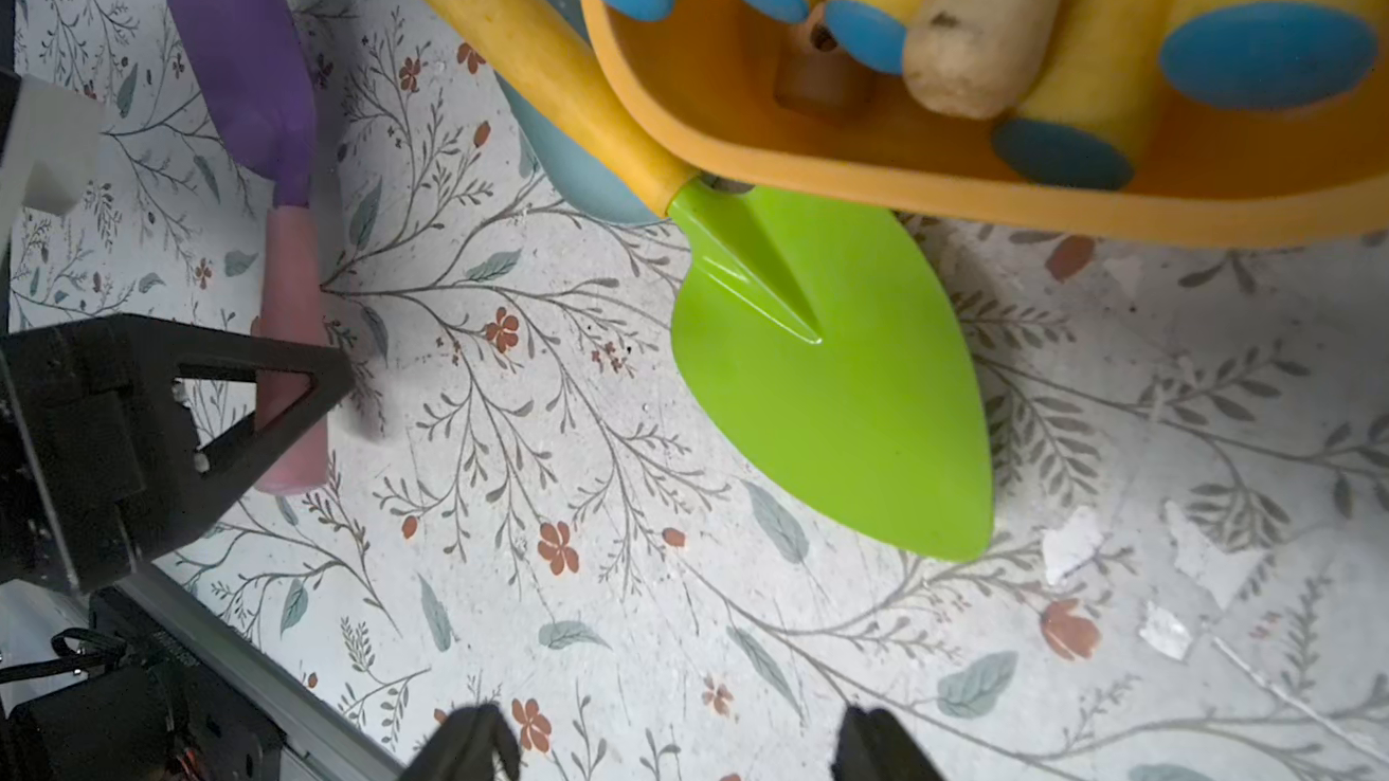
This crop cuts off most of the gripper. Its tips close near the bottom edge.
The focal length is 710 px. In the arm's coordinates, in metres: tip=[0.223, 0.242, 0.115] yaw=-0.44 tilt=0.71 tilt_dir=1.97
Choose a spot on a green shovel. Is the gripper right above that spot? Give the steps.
Green shovel: at (816, 337)
Where the gripper would land: (888, 556)
Gap right in the picture: about -0.023 m
Gap up in the picture: about 0.050 m
Picture right, in the arm's axes = (cos(yaw), sin(yaw)) = (cos(-0.44), sin(-0.44)) = (0.905, -0.426)
Picture up, in the arm's axes = (-sin(yaw), cos(yaw)) = (0.426, 0.905)
Move = gap right * picture right + gap up * picture up = -0.023 * (0.905, -0.426) + 0.050 * (0.426, 0.905) = (0.000, 0.055) m
Target = tip + move = (0.223, 0.242) + (0.000, 0.055) = (0.223, 0.297) m
Distance to move = sqrt(0.000^2 + 0.055^2) = 0.055 m
Lined up (within 0.02 m)? 0.055 >= 0.02, so no
